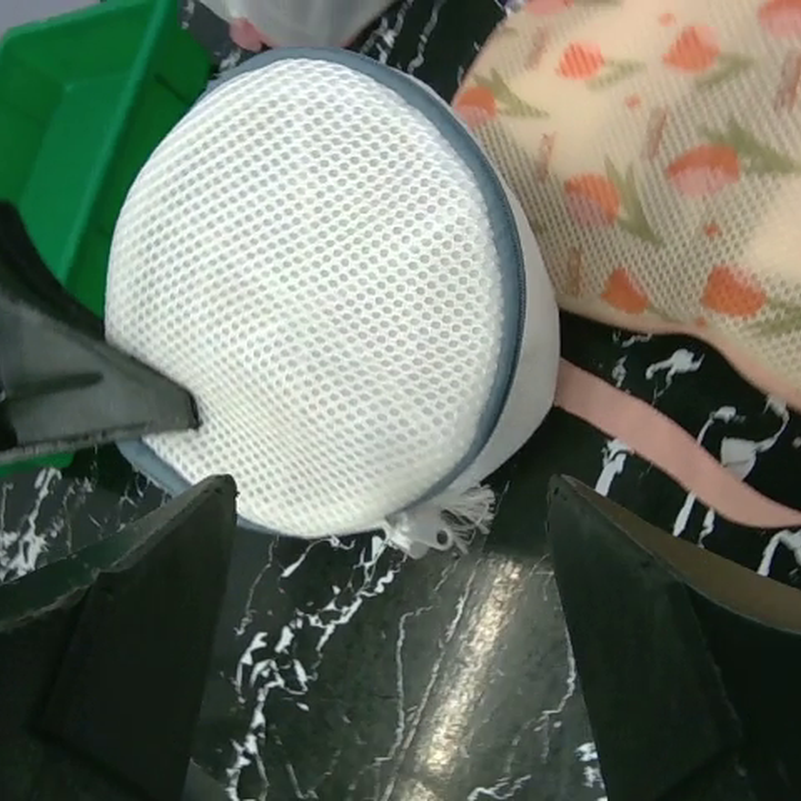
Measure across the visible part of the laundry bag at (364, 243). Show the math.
True span ~ 15.5 cm
Opposite edges: (242, 517), (432, 93)
Span in pixels = sqrt((432 - 242)**2 + (517 - 93)**2) = 465 px
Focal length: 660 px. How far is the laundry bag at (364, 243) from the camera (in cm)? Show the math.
Depth = focal length * true span / span in pixels = 660 * 15.5 / 465 = 22.0 cm
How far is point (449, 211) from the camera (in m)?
0.193
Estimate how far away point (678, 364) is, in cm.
28.6
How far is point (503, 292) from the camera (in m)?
0.190
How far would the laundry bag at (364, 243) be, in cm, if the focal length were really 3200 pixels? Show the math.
Depth = focal length * true span / span in pixels = 3200 * 15.5 / 465 = 106.7 cm
